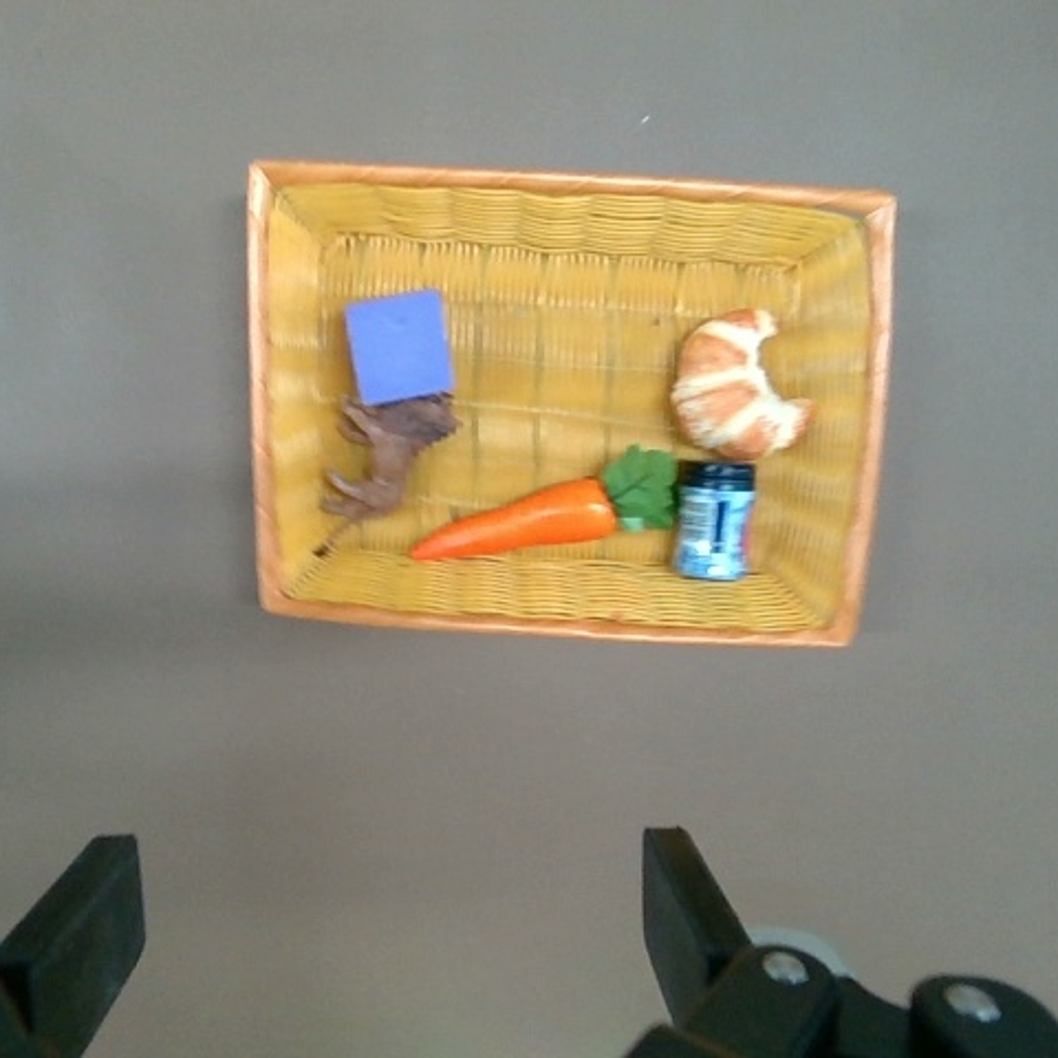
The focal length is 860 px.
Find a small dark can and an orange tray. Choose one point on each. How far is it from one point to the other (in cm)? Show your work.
Small dark can: at (713, 521), depth ≈ 56.2 cm
Orange tray: at (571, 622), depth ≈ 56.1 cm
Gap in the image plane ≈ 11.5 cm
Depth gap = 56.2 - 56.1 = 0.1 cm
Distance = √(gap in the image plane² + depth gap²) = √(11.5² + 0.1²) = 11.5 cm
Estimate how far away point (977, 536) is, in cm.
59.8
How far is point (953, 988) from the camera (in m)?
0.098
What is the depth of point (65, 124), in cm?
56.9
